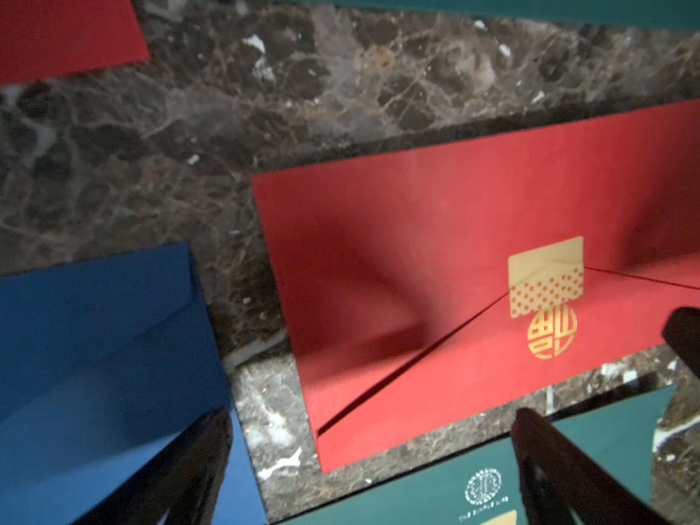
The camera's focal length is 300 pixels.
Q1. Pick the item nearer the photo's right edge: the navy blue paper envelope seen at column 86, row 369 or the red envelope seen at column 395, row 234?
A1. the red envelope

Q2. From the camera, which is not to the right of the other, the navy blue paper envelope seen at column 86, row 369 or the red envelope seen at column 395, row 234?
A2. the navy blue paper envelope

